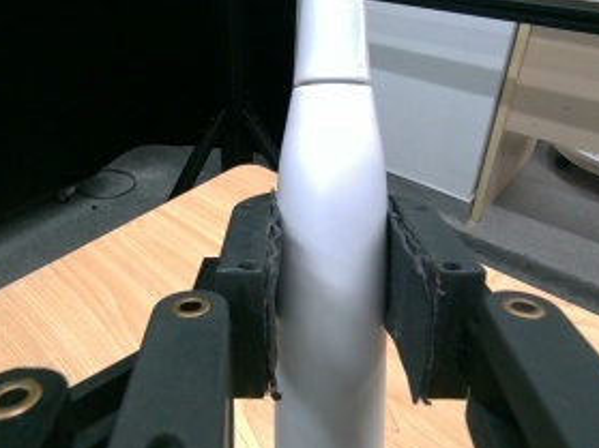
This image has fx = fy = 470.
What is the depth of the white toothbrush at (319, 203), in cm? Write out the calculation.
Actual span ≈ 2.2 cm
Edge pixels: (277, 203), (385, 204)
Span in the image = √((385 − 277)² + (204 − 203)²) = 108 px
Depth = focal length × actual span / span in the image = 470 × 2.2 / 108 = 9.6 cm
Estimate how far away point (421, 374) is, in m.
0.079
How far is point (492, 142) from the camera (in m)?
1.292
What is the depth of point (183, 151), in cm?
191.7
